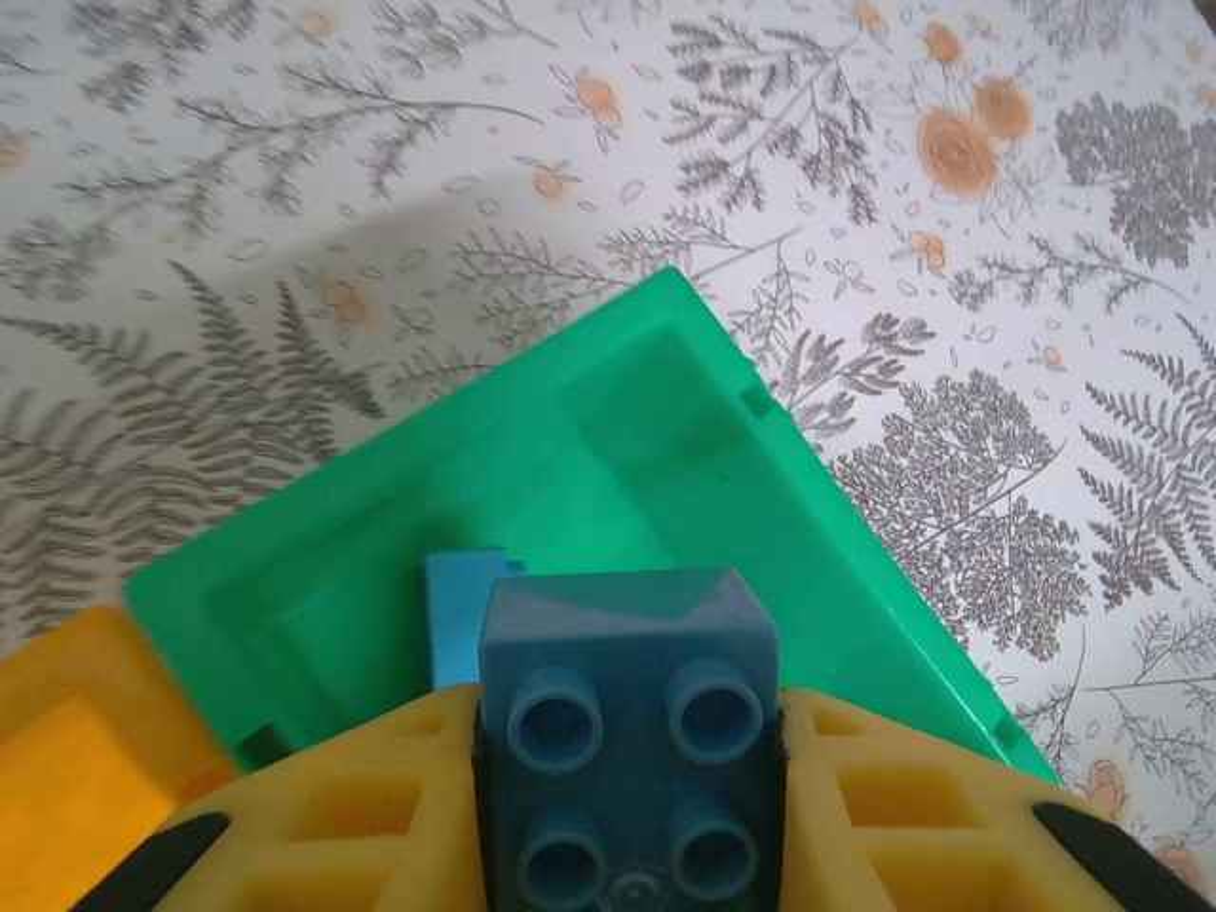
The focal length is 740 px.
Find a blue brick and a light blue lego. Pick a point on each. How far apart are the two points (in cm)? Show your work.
Blue brick: pixel (631, 797), depth ≈ 7.8 cm
Light blue lego: pixel (462, 578), depth ≈ 17.3 cm
Offset across the image ≈ 3.8 cm
Depth offset = 17.3 − 7.8 = 9.5 cm
Total distance = √(offset across the image² + depth offset²) = √(3.8² + 9.5²) = 10.2 cm
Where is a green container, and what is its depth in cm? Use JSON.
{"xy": [631, 445], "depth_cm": 19.7}
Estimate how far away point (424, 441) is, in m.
0.134
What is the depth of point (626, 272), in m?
0.247
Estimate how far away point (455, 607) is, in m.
0.170
